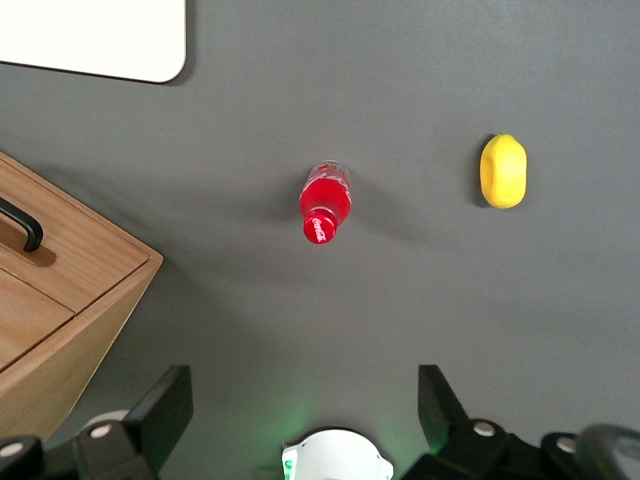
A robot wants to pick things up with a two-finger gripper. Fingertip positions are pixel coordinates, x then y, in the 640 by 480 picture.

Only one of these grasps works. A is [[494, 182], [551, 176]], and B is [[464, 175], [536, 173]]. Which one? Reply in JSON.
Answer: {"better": "B", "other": "finger_hits_object"}

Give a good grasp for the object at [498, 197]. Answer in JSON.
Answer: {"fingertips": [[468, 168], [531, 176]]}

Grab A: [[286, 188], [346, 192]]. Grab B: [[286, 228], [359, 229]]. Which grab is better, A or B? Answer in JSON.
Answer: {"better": "B", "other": "slips"}

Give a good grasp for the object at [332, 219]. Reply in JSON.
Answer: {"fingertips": [[293, 212], [351, 216]]}

